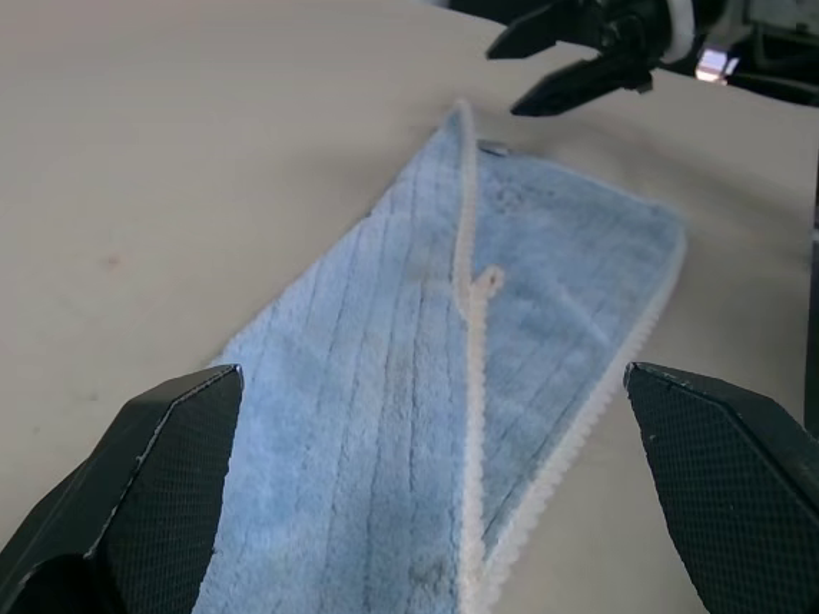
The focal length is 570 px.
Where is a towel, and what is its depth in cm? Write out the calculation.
Location: (433, 374)
Edge pixels: (229, 343), (546, 500)
Span in the image = √((546 - 229)² + (500 - 343)²) = 354 px
Physical span ≈ 12.5 cm
Depth = focal length · physical span / span in the image = 570 · 12.5 / 354 = 20.1 cm
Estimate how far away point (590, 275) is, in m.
0.270
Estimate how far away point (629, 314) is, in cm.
25.3
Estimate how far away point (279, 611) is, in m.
0.143
